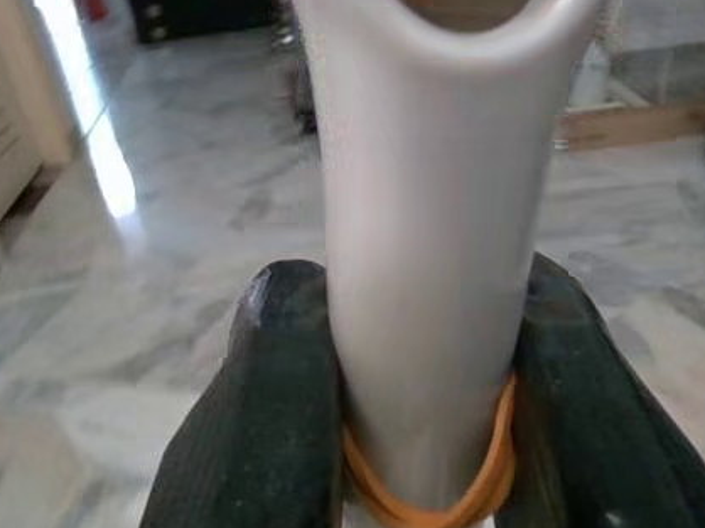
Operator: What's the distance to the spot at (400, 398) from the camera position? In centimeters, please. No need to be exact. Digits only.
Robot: 7
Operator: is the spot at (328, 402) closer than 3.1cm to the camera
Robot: Nope.
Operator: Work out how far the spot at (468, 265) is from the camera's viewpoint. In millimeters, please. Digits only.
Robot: 63
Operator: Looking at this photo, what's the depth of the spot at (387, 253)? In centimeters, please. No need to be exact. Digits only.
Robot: 6
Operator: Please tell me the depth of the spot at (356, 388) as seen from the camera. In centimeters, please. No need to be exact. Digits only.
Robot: 7
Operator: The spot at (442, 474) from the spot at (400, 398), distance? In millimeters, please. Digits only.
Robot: 12
